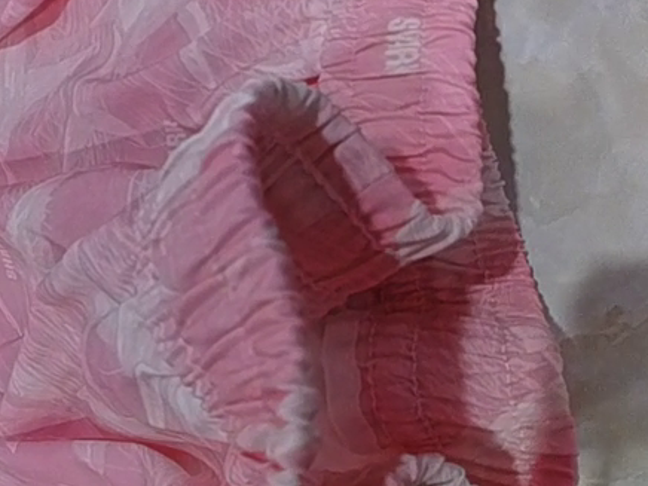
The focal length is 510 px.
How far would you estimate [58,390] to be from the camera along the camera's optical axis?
7.37 inches

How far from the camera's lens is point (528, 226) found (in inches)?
5.18

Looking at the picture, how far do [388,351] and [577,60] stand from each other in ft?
0.318

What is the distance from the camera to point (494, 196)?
0.409 feet

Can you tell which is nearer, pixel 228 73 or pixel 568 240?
pixel 568 240

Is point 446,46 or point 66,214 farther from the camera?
point 66,214

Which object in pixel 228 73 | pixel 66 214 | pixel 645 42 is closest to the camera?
pixel 645 42

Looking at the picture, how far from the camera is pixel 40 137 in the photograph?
0.202 meters

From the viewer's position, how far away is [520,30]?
5.18 inches

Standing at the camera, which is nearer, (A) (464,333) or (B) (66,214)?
(A) (464,333)

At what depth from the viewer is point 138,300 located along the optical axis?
18.1 centimetres

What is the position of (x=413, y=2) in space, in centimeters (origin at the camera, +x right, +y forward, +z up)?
(2.5, 12.9, 6.7)

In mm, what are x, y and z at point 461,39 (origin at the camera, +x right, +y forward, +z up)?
(37, 125, 54)

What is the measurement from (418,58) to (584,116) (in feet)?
0.160

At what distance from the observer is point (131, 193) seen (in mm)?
185

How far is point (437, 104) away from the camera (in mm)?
125

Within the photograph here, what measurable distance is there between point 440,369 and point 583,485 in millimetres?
59

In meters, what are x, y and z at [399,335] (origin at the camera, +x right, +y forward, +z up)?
(0.019, 0.128, -0.023)

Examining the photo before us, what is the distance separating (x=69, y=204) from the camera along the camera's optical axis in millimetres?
192

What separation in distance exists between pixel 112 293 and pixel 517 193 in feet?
0.486

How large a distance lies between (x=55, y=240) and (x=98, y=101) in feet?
0.198

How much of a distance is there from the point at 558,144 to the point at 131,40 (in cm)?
16.2

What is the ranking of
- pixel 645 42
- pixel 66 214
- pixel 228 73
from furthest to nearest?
pixel 66 214, pixel 228 73, pixel 645 42
